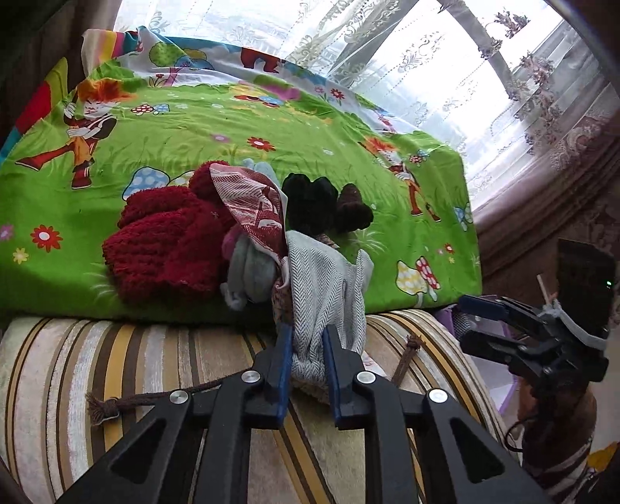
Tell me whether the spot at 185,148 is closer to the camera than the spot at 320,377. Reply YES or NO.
NO
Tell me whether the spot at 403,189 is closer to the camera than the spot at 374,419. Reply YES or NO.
NO
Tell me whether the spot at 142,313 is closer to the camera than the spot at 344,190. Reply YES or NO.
YES
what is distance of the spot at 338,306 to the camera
The spot at 338,306 sits about 136 millimetres away.
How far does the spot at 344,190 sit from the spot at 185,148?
That's roughly 201 millimetres.
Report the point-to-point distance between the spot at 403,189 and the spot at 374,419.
Approximately 476 millimetres.
